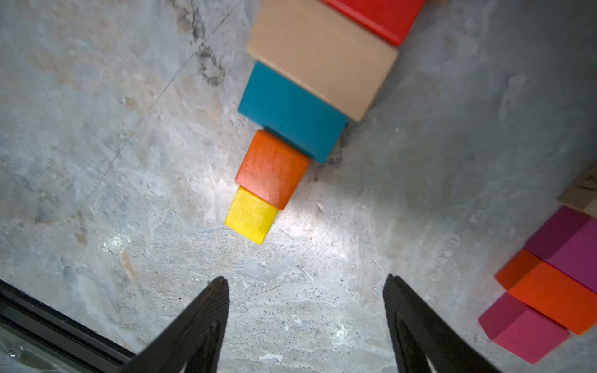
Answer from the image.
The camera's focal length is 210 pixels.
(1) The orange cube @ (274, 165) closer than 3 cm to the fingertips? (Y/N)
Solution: N
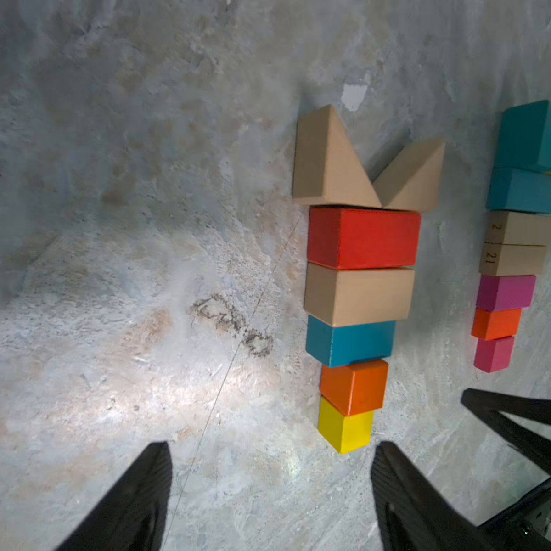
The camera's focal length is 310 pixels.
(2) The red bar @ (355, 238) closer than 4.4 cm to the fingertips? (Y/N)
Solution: N
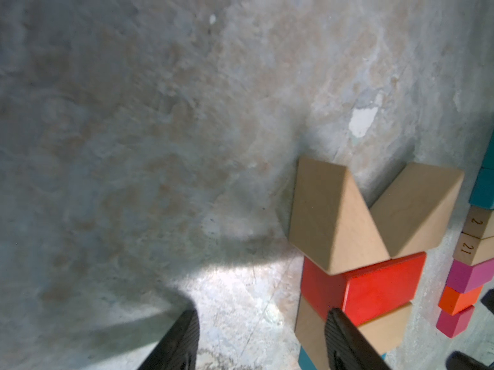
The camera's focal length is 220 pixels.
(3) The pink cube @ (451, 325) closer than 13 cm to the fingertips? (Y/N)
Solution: N
